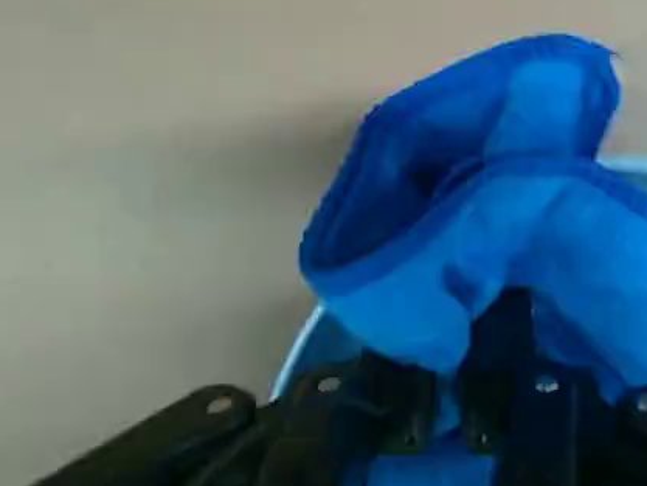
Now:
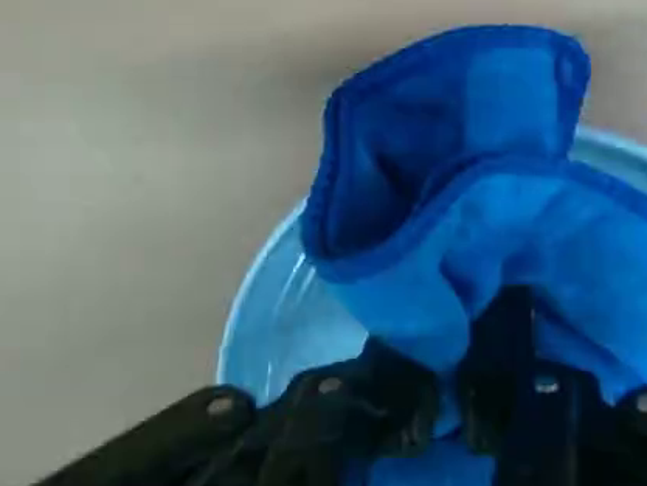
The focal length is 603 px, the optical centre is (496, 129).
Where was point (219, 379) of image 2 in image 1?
hidden
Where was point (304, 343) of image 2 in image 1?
hidden
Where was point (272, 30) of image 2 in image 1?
[320, 76]
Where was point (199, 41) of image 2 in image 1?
[240, 89]
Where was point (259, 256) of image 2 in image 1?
[310, 323]
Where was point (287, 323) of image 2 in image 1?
hidden
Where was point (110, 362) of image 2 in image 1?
hidden
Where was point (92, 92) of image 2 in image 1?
[116, 145]
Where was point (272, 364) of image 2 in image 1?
hidden
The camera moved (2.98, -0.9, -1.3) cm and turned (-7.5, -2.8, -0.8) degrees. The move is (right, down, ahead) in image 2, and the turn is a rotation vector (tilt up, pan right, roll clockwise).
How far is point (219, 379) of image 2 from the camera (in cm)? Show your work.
In image 1: hidden, so can't triangulate
Depth by eye ≈ 19.4 cm
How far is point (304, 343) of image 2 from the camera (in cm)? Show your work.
In image 1: hidden, so can't triangulate
Depth by eye ≈ 20.6 cm
